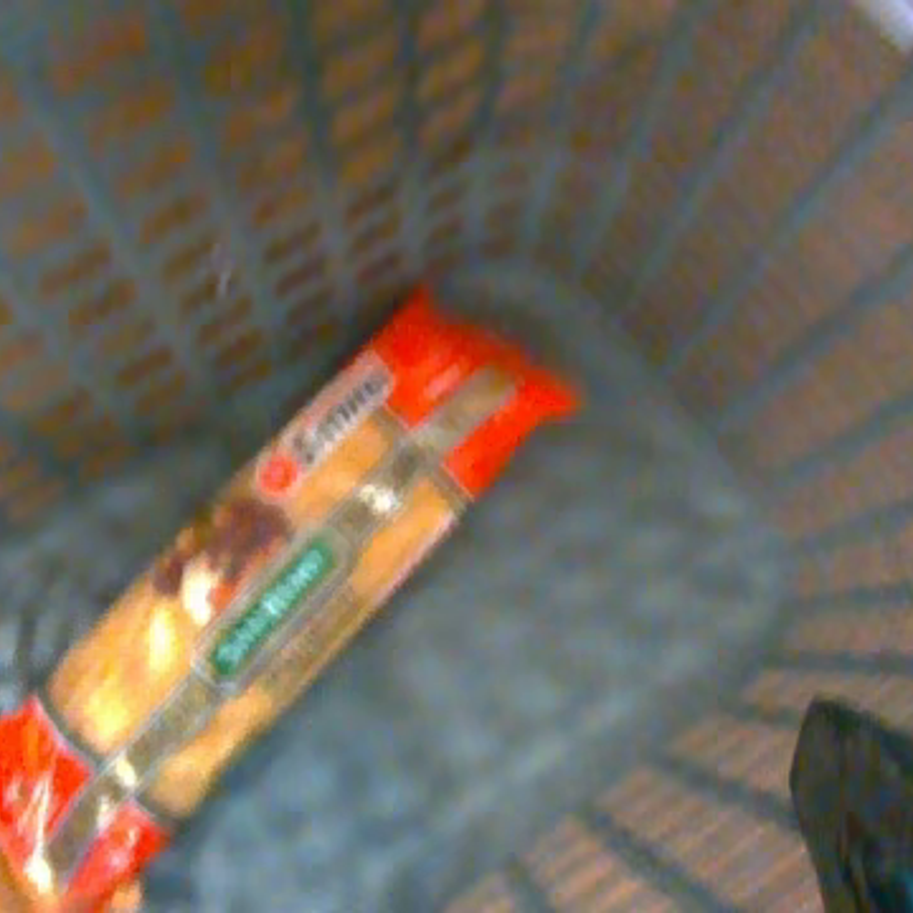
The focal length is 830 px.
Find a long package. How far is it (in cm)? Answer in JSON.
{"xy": [221, 632], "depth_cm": 34.7}
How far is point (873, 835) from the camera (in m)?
0.079
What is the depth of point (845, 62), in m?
0.216
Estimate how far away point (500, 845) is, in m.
0.346
